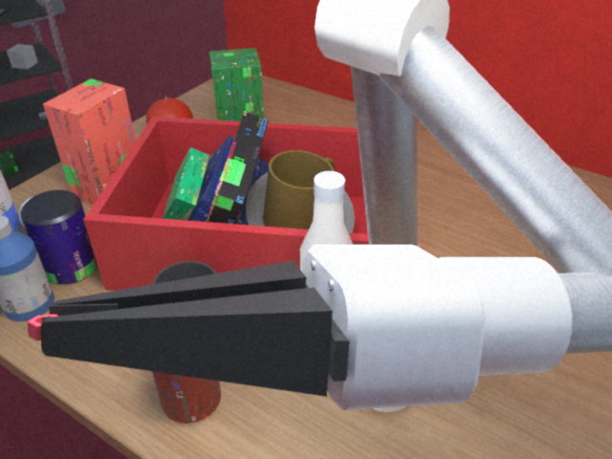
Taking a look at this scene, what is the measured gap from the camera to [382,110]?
38.0 cm

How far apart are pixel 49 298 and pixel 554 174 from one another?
0.65 meters

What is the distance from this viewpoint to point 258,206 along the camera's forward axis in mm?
814

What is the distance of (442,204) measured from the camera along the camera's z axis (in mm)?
933

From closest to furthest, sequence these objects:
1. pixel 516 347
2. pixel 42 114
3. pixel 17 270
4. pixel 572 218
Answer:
pixel 516 347 → pixel 572 218 → pixel 17 270 → pixel 42 114

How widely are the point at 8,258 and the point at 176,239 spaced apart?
7.63 inches

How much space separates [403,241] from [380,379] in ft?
0.81

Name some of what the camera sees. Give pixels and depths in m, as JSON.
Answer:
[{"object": "can", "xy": [59, 235], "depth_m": 0.740}]

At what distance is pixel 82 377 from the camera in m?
0.68

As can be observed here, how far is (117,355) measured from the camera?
0.799ft

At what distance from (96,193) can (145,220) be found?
242mm

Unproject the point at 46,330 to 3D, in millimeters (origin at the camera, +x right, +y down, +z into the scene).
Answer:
(-107, 41, 242)

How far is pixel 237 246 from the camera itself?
708mm

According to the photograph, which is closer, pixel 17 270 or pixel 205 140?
pixel 17 270

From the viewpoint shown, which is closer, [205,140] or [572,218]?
[572,218]

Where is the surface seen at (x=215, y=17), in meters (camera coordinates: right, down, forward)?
(-0.549, -1.287, 3.571)

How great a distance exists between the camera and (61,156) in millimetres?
897

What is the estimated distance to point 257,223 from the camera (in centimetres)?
79.8
